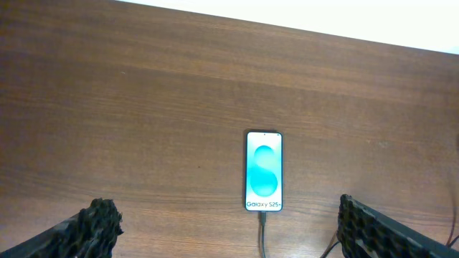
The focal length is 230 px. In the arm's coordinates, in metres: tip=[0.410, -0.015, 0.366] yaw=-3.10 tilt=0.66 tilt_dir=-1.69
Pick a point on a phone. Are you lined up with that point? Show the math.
Phone: pixel (263, 147)
Spot straight below the gripper: (205, 182)
Offset right in the image ≈ 0.116 m
Offset up in the image ≈ 0.071 m
Image right, in the arm's axes = (cos(yaw), sin(yaw)) = (cos(-3.10), sin(-3.10)) = (-0.999, -0.042)
Image up, in the arm's axes = (-sin(yaw), cos(yaw)) = (0.042, -0.999)
Move = offset right × image right + offset up × image up = 0.116 × (-0.999, -0.042) + 0.071 × (0.042, -0.999) = (-0.113, -0.076) m
Target = tip + move = (0.410, -0.015) + (-0.113, -0.076) = (0.297, -0.091) m
Length of the move = √((-0.113)² + (-0.076)²) = 0.136 m
Lined up (within 0.02 m)? 0.136 ≥ 0.02, so no
